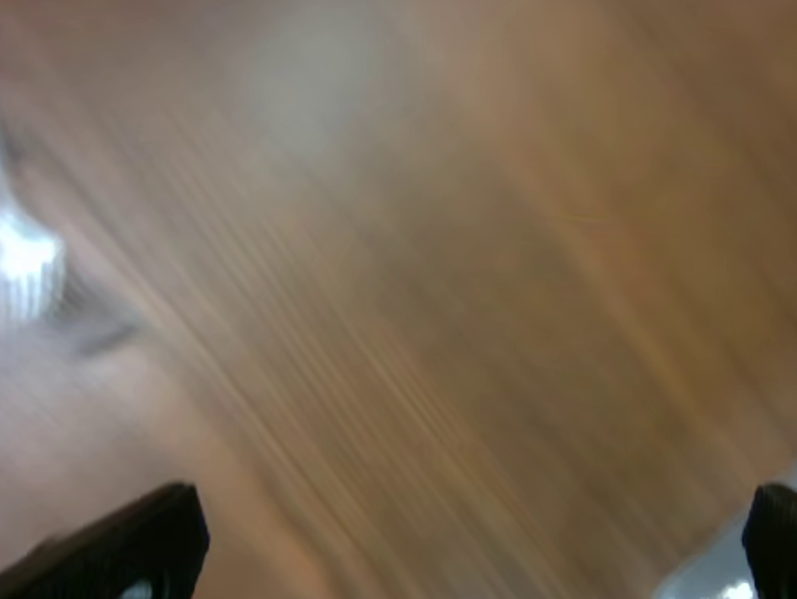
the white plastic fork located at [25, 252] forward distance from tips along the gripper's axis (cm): 23.5
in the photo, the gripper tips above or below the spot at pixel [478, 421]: below
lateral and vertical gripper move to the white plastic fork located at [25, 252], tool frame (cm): 26.1 to the left, 4.2 down
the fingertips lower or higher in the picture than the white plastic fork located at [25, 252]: lower
